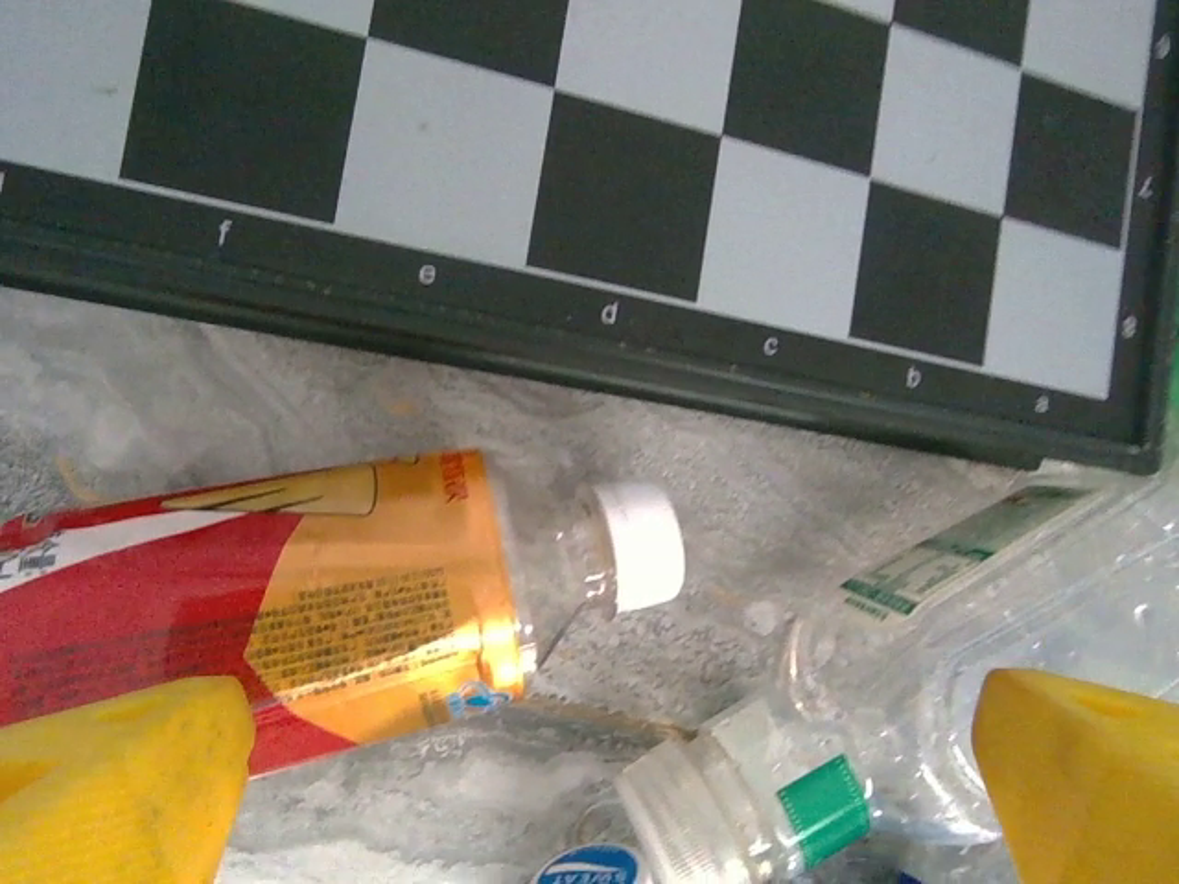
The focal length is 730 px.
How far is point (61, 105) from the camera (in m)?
0.14
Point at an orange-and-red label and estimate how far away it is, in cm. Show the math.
Position in the image: (345, 588)
Edges: (228, 487), (274, 768)
Size in pixels = √((274 - 228)² + (768 - 487)²) = 285 px
Actual size ≈ 5.4 cm
Distance = focal length · actual size / size in pixels = 730 · 5.4 / 285 = 13.8 cm
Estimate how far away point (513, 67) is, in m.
0.15
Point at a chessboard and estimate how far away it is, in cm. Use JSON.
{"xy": [894, 203], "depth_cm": 17.7}
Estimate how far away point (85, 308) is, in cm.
17.1
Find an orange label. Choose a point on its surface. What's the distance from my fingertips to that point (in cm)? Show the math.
Where the fingertips would meet: pixel (608, 714), depth ≈ 9.3 cm
Orange label: pixel (382, 636), depth ≈ 13.1 cm
Ahead = object depth - fingertip depth = 13.1 - 9.3 = 3.8 cm
Right of the fingertips ≈ -4.1 cm
Down from the fingertips ≈ 0.0 cm
Total distance = √(ahead² + right² + down²) = √(3.8² + (-4.1)² + 0.0²) = 5.6 cm
